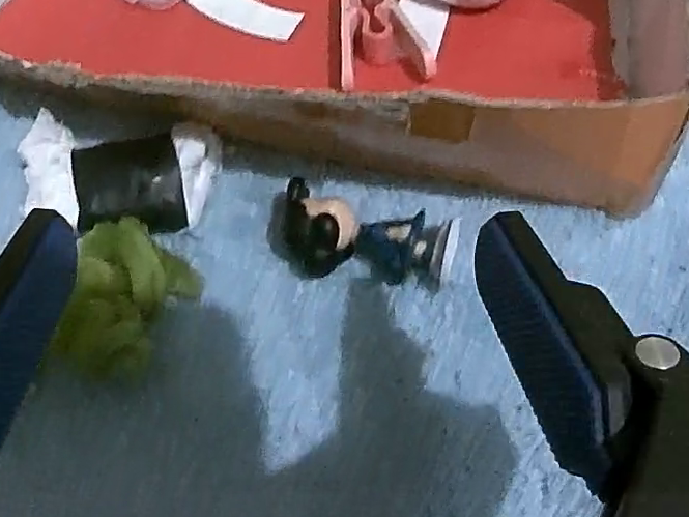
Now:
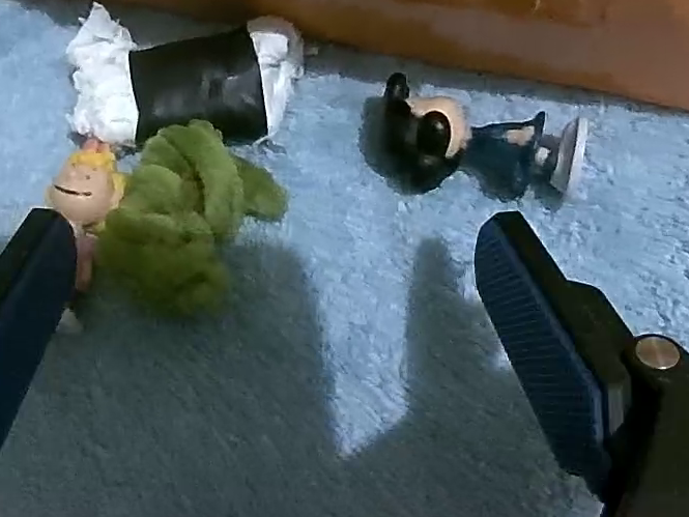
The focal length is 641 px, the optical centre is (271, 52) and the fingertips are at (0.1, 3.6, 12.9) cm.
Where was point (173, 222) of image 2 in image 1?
[106, 304]
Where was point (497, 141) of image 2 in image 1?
[379, 237]
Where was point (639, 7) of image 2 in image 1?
[499, 130]
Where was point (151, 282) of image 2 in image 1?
[88, 353]
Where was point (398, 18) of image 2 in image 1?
[302, 127]
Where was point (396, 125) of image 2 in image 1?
[295, 222]
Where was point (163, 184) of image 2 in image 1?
[96, 273]
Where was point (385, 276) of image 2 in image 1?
[285, 346]
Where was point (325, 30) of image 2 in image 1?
[241, 133]
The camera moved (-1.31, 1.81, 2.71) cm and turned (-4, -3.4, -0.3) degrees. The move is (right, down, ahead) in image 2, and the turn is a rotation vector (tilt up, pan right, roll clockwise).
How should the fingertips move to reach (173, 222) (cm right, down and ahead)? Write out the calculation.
Same point in image 1: (106, 304)
Lens distortion: too large to triangulate
Depth by eye ~ 13.3 cm
Right of the camera ~ -2.1 cm
Down from the camera ~ 3.7 cm
Offset = (right, down, depth) - fingertips = (-2.1, 3.7, 13.3) - (0.1, 3.6, 12.9) = (-2.2, 0.1, 0.4) cm
Between the fingers? maybe
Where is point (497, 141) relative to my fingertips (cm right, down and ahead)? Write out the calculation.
Same point in image 1: (379, 237)
Lens distortion: small
Without the rotation = (379, 237) rotated by (4, 3.4, 0.3) degrees = (415, 192)
Shift in x = 415 - 497 = -82 px
Pixels from centre = 415 - 271 = 144 px
Depth = (focal length * move right - pixels from centre * move ahead) / shift = (641 * (-1.31) - 144 * 2.71) / (-82) = (-839.71 - 390.24) / (-82) = -1229.95 / (-82) = 15.0 cm
Right of the camera ~ 5.6 cm
Down from the camera ~ 2.2 cm
Offset = (right, down, depth) - fingertips = (5.6, 2.2, 15.0) - (0.1, 3.6, 12.9) = (5.5, -1.4, 2.1) cm
Between the fingers? no
